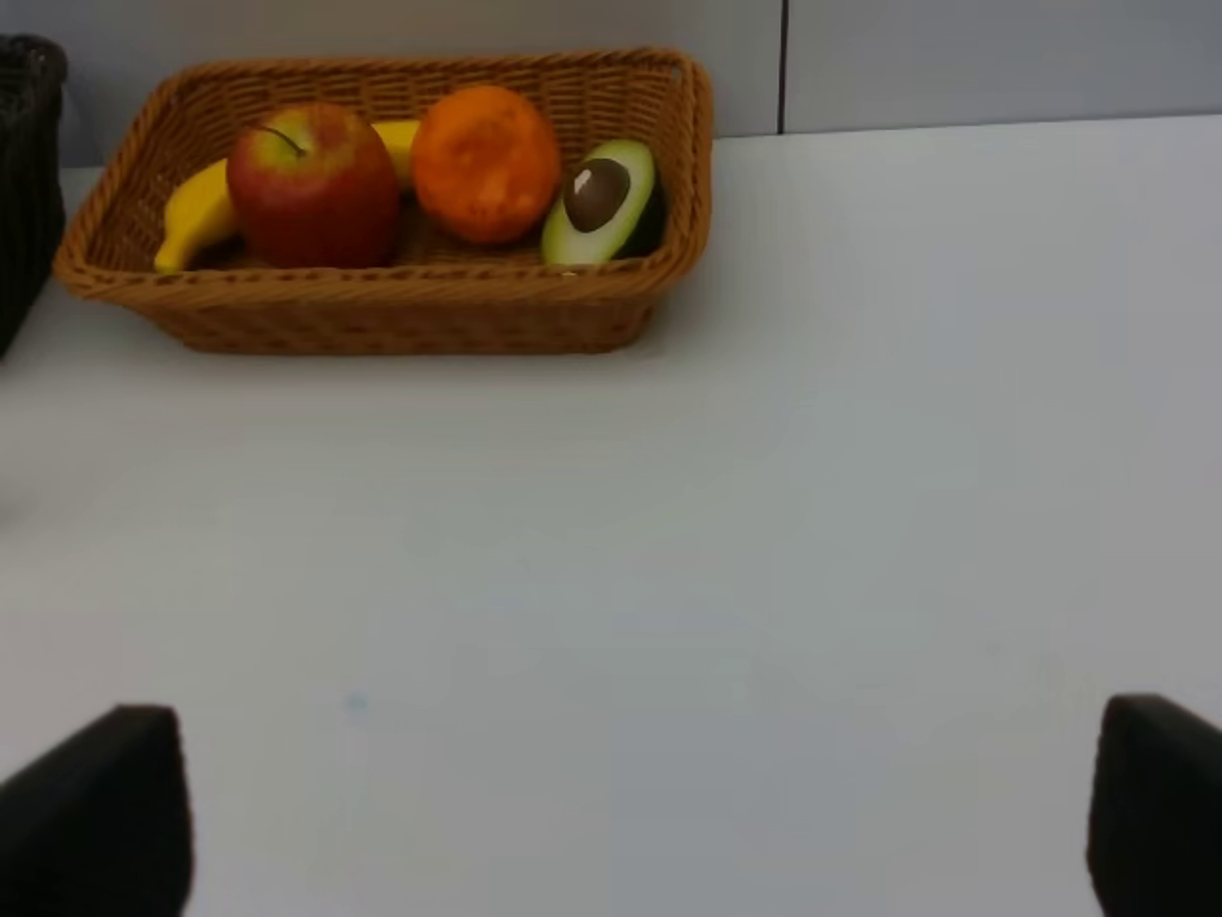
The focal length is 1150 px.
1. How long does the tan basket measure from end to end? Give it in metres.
Looks like 0.294 m.
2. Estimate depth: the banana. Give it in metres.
The banana sits about 0.557 m away.
